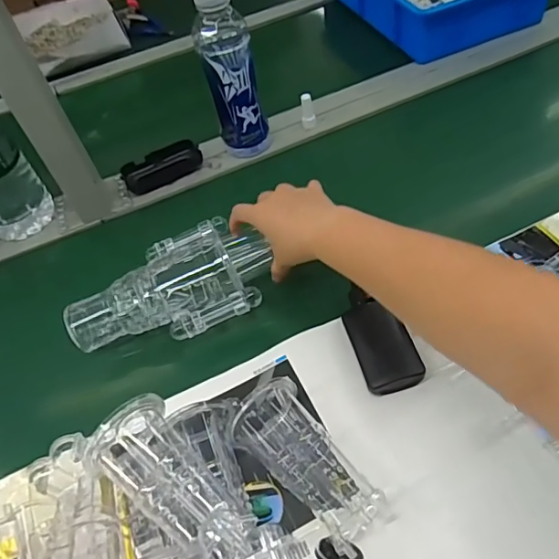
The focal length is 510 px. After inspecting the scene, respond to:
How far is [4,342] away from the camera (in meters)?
0.795

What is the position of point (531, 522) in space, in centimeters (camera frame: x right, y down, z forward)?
(19.9, 19.1, 39.0)

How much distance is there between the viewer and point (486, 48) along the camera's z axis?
85.1 cm

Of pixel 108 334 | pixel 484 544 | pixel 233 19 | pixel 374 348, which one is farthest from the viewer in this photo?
pixel 233 19

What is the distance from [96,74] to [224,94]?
399 mm

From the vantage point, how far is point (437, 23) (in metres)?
0.768

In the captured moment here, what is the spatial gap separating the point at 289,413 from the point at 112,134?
2.141 feet

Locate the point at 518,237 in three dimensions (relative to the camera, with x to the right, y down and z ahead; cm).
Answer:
(27.2, -4.8, 56.4)

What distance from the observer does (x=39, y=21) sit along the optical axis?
3.473ft

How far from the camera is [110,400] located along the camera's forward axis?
849 millimetres

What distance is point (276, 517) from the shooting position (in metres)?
0.414

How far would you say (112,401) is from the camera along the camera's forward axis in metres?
0.850

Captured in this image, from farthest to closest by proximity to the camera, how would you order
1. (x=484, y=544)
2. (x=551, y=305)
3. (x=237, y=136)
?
1. (x=237, y=136)
2. (x=484, y=544)
3. (x=551, y=305)

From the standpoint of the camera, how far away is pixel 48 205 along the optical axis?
0.746 metres

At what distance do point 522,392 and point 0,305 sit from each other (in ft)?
2.337

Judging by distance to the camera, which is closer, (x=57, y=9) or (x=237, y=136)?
(x=237, y=136)

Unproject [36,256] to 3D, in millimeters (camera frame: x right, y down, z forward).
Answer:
(-337, -33, 730)

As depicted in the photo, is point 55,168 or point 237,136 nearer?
point 55,168

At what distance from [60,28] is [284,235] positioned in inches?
33.96

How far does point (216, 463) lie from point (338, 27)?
0.953 metres

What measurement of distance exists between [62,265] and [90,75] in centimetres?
39.1

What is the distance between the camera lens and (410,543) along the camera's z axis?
0.391 m

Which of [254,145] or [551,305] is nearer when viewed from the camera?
[551,305]
